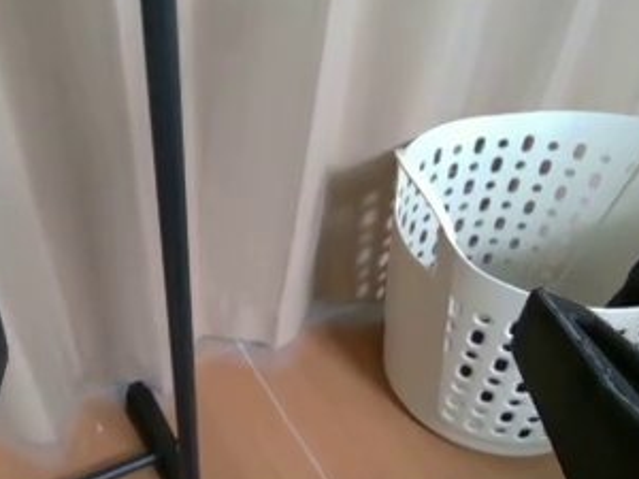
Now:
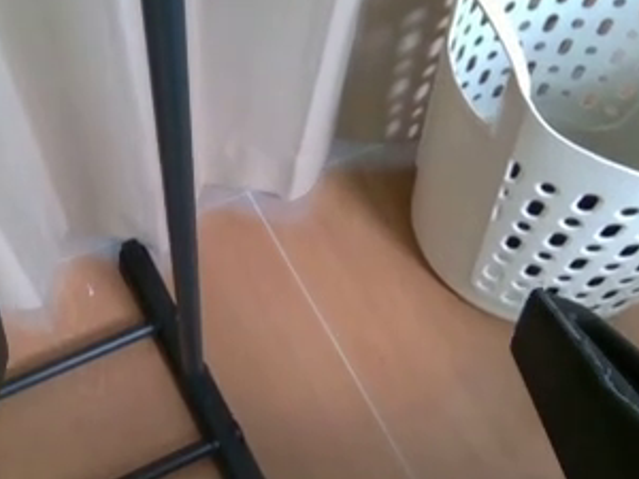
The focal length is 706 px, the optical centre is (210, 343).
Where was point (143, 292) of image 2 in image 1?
[147, 427]
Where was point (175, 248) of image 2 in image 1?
[176, 362]
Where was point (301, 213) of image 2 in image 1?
[286, 360]
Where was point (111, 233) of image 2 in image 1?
[120, 376]
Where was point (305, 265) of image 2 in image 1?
[291, 405]
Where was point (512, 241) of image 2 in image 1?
[464, 370]
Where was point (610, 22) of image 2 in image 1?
[532, 203]
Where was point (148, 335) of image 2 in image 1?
[150, 464]
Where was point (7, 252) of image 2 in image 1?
[30, 384]
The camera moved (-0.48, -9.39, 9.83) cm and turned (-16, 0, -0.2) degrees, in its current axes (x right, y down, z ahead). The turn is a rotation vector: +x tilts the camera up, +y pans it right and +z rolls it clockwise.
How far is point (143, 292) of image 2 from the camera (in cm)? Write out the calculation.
Same point in image 1: (147, 427)
Lens distortion: small
Corrected for the turn = (147, 427) rotated by (16, 0, 0.2) degrees = (147, 228)
Shift in y = 228 − 292 = -64 px
Pixels from centre = 228 − 343 = -115 px
Depth = (focal length × move down − pixels from centre × move ahead) ÷ shift = (706 × (-9.39) − (-115) × 9.83) ÷ (-64) = (-6629.34 − (-1130.45)) ÷ (-64) = -5498.89 ÷ (-64) = 85.9 cm
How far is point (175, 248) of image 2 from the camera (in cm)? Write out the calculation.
Same point in image 1: (176, 362)
Lens distortion: small
Corrected for the turn = (176, 362) rotated by (16, 0, 0.2) degrees = (175, 161)
Shift in y = 161 − 248 = -87 px
Pixels from centre = 161 − 343 = -182 px
Depth = (focal length × move down − pixels from centre × move ahead) ÷ shift = (706 × (-9.39) − (-182) × 9.83) ÷ (-87) = (-6629.34 − (-1789.06)) ÷ (-87) = -4840.28 ÷ (-87) = 55.6 cm
